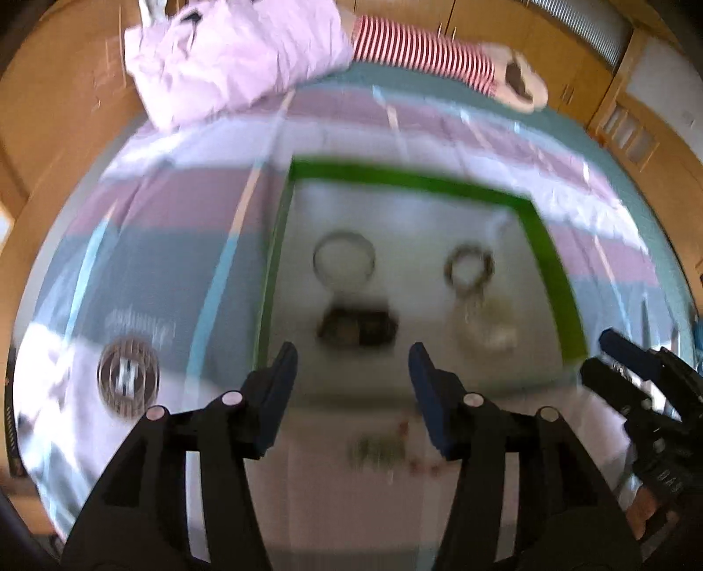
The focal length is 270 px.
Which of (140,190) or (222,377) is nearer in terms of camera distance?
(222,377)

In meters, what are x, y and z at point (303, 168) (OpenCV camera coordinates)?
(-0.047, -0.109, 0.247)

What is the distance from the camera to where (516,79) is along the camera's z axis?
624mm

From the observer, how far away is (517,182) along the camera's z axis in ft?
1.341

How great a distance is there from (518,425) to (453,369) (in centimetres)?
17.6

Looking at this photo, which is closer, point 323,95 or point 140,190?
point 140,190

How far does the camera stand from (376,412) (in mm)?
204

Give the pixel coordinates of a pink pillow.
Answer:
[232, 57]

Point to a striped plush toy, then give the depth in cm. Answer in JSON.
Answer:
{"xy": [440, 57], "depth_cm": 65.5}

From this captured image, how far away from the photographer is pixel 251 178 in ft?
1.047

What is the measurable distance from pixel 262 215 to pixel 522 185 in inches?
17.60

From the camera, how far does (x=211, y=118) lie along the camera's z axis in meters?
0.380

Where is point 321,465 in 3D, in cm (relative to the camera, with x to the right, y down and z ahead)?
(-2.3, 14.8, 17.7)

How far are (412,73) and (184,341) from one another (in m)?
0.922

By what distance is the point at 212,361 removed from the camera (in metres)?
0.205

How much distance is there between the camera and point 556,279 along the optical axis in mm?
227

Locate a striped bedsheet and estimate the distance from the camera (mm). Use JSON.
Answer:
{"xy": [175, 246], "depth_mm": 256}

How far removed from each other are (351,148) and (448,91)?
52.6 cm

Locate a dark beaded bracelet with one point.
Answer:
[469,265]

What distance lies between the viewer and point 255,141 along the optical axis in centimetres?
36.2

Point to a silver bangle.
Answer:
[344,259]

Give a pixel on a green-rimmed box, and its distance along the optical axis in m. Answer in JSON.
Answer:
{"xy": [421, 180], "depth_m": 0.262}

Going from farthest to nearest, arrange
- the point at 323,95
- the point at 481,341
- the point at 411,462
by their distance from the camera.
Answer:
the point at 323,95 → the point at 481,341 → the point at 411,462
